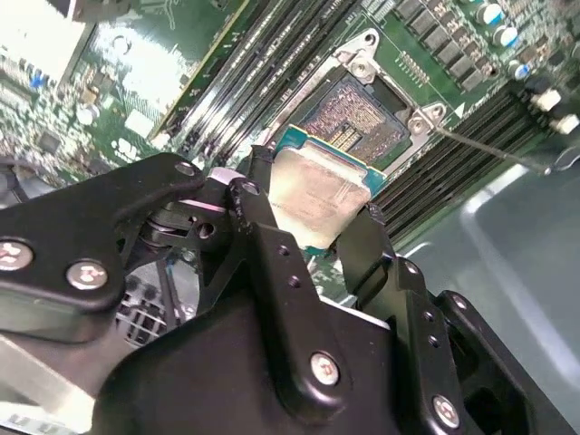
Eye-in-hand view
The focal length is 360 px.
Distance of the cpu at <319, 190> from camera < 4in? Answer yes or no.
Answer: no
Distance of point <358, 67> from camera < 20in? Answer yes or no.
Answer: yes
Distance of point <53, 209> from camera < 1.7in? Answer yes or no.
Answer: no
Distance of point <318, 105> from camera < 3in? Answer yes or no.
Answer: no
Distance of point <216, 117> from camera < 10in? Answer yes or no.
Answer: yes
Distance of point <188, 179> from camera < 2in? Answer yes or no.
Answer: no
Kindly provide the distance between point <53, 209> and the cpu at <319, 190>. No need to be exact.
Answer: about 4in
